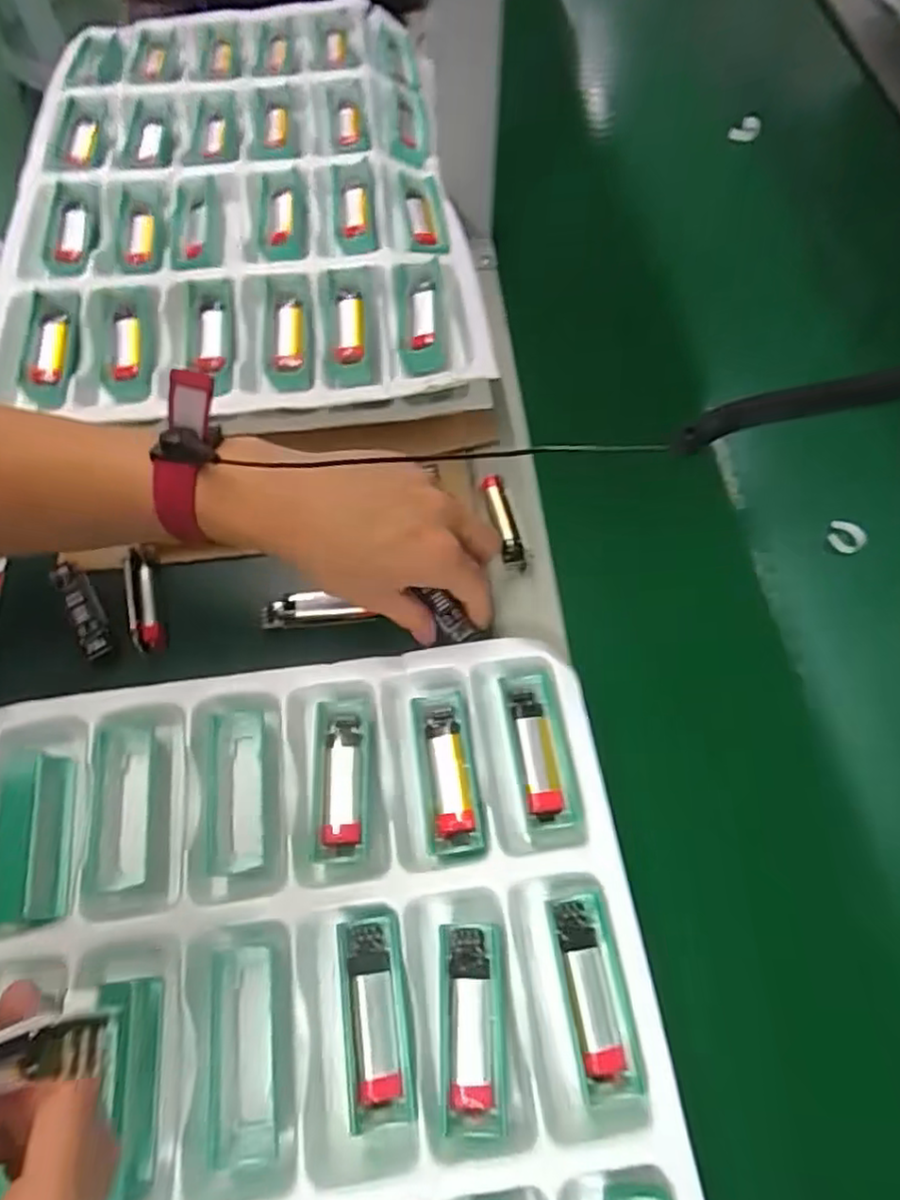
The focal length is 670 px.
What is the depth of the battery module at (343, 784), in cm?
34.5
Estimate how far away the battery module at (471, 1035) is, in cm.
30.1
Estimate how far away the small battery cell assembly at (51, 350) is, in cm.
42.5
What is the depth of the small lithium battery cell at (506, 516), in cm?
42.2
